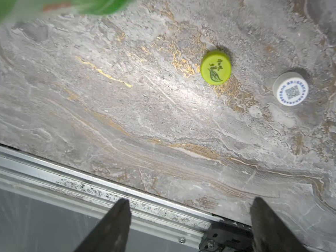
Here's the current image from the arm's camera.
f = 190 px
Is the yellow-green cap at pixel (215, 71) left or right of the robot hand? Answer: I'm going with right.
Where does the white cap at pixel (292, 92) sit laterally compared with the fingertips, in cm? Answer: Just about 9.7 cm right.
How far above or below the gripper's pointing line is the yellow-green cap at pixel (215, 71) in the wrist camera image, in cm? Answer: Jog 2.8 cm up.
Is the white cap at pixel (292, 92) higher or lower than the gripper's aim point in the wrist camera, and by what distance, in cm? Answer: Looks like 1.0 cm up.
